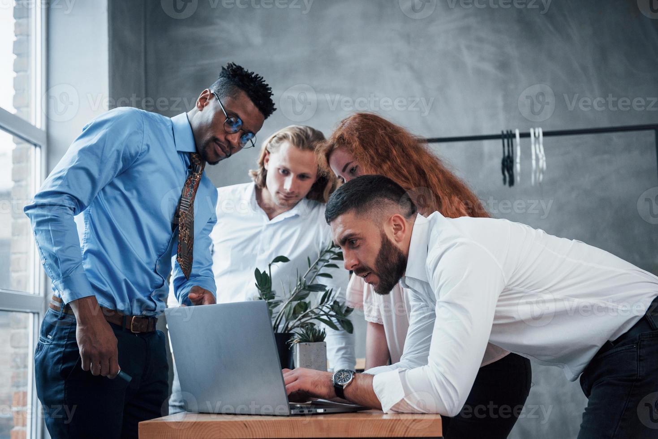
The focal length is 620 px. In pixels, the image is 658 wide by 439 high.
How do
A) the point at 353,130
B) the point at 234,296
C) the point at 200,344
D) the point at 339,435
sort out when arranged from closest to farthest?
1. the point at 339,435
2. the point at 200,344
3. the point at 353,130
4. the point at 234,296

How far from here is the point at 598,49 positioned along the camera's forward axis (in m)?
3.93

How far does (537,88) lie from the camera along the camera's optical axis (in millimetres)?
3930

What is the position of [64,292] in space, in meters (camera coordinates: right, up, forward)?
(-0.61, -0.17, 1.45)

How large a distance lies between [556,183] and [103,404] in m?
3.12

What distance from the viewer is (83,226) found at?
1.65 metres

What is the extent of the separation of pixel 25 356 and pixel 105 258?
1.44 m

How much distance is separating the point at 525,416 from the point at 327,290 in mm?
2125

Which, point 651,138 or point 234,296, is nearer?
point 234,296

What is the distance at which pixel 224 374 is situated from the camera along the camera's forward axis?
1278mm

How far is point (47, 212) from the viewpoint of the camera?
146 cm

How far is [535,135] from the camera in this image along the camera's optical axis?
3348 millimetres

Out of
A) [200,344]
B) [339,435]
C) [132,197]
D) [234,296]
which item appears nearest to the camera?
[339,435]

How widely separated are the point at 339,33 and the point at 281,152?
160 centimetres

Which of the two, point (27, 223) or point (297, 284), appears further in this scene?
point (27, 223)

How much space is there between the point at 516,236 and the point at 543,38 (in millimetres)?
2921

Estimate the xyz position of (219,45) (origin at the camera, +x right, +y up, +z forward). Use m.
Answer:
(-0.71, 1.14, 4.07)

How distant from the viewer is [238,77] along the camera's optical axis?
79.5 inches

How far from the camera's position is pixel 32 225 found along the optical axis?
1472mm

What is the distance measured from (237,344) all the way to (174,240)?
2.37 ft

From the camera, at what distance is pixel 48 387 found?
5.02 feet

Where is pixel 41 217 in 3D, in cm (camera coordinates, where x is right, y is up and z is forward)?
(-67, 1, 146)

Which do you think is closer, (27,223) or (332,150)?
(332,150)
